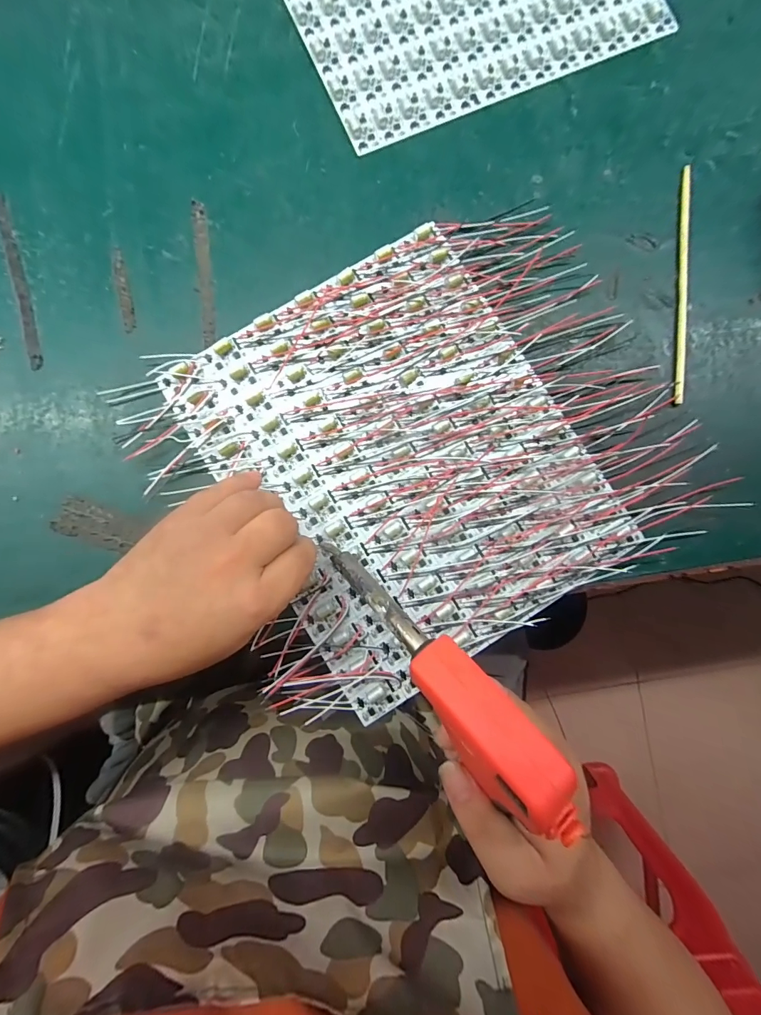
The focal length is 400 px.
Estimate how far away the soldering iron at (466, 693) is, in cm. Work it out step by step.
Edges: (318, 545), (580, 838)
Physical size across the line of sight ≈ 21.2 cm
Apparent size = √((580 − 318)² + (838 − 545)²) = 393 px
Distance from the camera = focal length × physical size / apparent size = 400 × 21.2 / 393 = 21.6 cm
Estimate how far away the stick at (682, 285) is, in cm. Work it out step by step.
Edges: (685, 164), (678, 406)
Physical size across the line of sight ≈ 18.6 cm
Apparent size = √((685 − 678)² + (406 − 164)²) = 242 px
Distance from the camera = focal length × physical size / apparent size = 400 × 18.6 / 242 = 30.7 cm
